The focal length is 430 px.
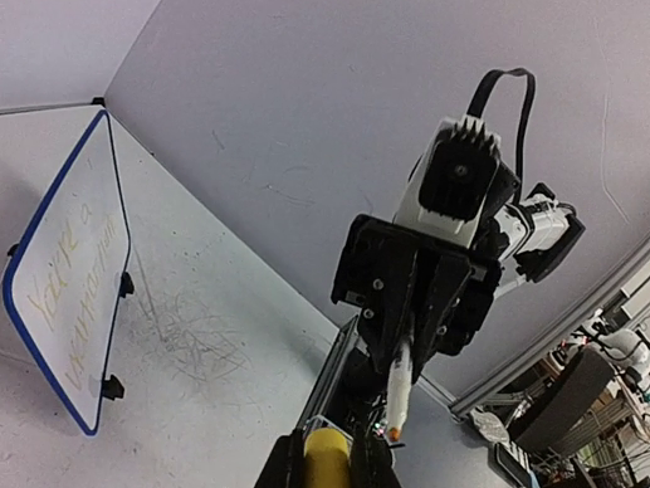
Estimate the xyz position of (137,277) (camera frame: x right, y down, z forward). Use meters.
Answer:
(-0.268, 0.049, 0.573)

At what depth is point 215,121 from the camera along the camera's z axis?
2.646 feet

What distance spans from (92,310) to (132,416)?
0.430ft

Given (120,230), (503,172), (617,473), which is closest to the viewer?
(503,172)

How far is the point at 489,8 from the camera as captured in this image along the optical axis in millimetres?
610

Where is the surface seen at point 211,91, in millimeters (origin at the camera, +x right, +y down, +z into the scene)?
(-225, -301, 791)

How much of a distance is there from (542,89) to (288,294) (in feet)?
1.93

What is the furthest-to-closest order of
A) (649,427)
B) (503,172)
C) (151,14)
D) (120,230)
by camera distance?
(649,427), (151,14), (120,230), (503,172)

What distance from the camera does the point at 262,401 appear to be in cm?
56.5

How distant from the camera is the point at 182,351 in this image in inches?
21.12

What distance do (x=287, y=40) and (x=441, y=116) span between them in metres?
0.31

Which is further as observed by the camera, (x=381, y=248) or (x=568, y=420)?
(x=568, y=420)

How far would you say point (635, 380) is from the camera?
5.241 feet

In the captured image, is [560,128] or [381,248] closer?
[381,248]

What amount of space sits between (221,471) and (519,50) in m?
0.76

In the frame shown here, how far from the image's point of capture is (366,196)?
0.78 meters

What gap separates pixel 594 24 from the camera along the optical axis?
0.56 metres

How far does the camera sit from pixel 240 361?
59.6cm

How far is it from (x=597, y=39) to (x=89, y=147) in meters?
0.77

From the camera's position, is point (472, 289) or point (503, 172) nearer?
point (472, 289)

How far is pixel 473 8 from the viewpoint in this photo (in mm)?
618

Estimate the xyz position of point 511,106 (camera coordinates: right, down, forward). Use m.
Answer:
(0.313, -0.230, 0.648)

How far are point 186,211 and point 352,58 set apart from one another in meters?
0.41
